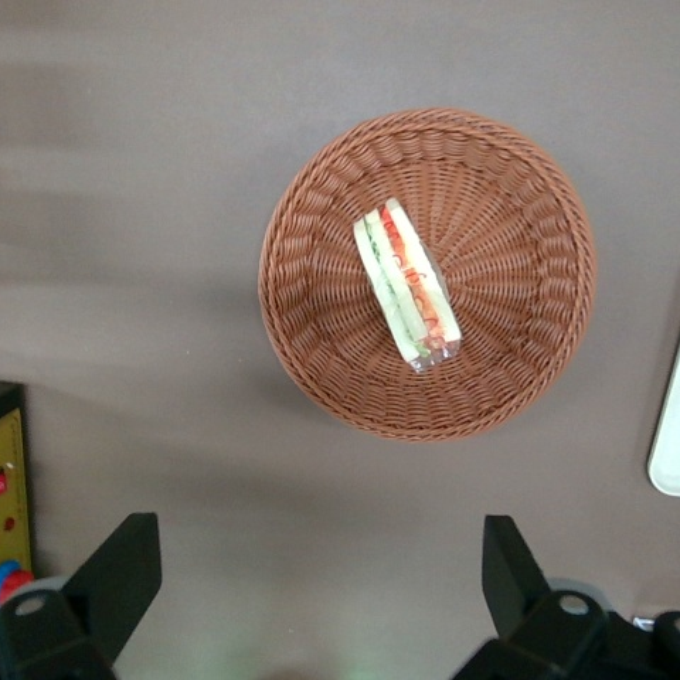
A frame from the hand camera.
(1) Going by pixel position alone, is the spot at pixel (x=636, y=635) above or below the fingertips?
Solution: In the 2D image, the spot at pixel (x=636, y=635) is below the fingertips.
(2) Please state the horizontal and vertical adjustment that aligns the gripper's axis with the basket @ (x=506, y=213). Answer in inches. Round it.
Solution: To center the basket @ (x=506, y=213) on the tool axis, the gripper moves 6 in to the right and 5 in up.
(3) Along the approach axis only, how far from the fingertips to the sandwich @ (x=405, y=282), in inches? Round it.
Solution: Something like 12 in.
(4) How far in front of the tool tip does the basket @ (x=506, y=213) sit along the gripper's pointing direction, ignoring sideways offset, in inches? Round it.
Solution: 14 in.
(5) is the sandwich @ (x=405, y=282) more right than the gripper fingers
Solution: Yes.
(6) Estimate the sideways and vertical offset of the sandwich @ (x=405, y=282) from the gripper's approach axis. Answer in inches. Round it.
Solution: Shift 2 in to the right and 2 in up.
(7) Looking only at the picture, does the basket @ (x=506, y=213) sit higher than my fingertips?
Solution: Yes.
